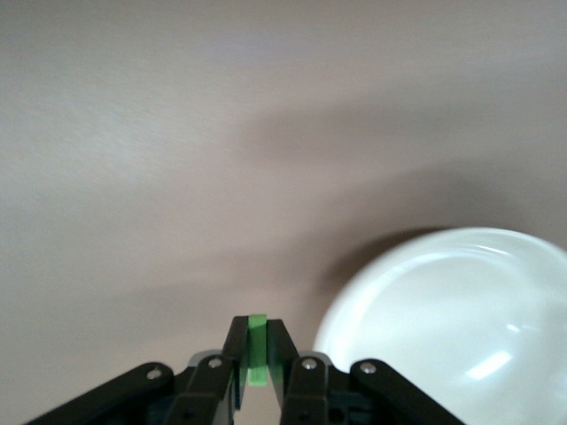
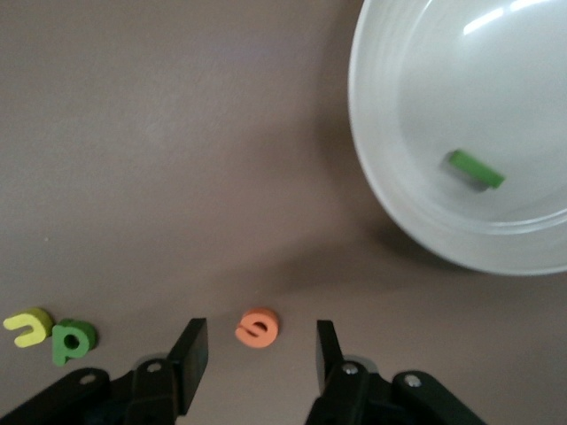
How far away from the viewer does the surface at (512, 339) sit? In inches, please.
~8.8 inches
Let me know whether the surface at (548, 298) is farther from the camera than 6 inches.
yes
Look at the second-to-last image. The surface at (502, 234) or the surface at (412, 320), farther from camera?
the surface at (412, 320)
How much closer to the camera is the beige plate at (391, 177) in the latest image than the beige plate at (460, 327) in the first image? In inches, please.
2.7 inches
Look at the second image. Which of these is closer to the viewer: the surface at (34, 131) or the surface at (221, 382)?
the surface at (34, 131)
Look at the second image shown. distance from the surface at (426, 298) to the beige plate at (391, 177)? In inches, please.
~3.6 inches
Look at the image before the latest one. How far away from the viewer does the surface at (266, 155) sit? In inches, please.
~8.6 inches
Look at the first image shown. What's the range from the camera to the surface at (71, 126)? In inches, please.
~8.3 inches
